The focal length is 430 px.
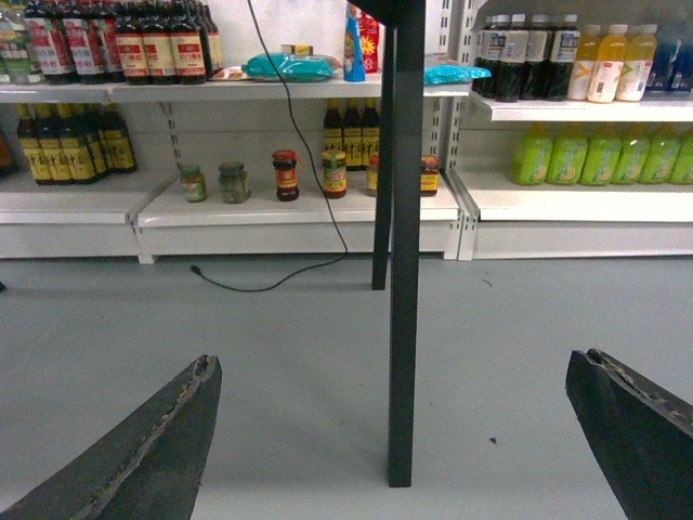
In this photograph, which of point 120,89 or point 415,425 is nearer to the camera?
point 415,425

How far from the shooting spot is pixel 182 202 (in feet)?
4.178

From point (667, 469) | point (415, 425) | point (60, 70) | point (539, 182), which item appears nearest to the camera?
point (667, 469)

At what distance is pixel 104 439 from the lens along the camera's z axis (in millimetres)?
70

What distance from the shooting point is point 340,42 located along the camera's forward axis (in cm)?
134.3

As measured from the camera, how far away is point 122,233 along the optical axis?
4.042 feet

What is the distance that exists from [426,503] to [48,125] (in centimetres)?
144.6

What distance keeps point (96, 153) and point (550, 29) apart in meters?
1.404

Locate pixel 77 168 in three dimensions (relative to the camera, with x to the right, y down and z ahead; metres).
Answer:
(-0.864, -0.311, 1.346)

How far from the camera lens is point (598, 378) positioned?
0.297 ft

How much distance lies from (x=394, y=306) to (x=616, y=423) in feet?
1.749

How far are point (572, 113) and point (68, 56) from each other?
1332 millimetres

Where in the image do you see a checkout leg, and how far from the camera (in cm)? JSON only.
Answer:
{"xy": [403, 272], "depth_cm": 60.2}

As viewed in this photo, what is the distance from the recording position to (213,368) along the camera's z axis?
0.310 ft

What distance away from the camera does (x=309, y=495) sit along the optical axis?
677mm

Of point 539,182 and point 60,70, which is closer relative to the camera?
point 60,70

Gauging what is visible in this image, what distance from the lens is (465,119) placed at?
1.458 meters

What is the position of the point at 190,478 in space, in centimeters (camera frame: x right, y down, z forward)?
(-3.2, 4.2, 8.5)
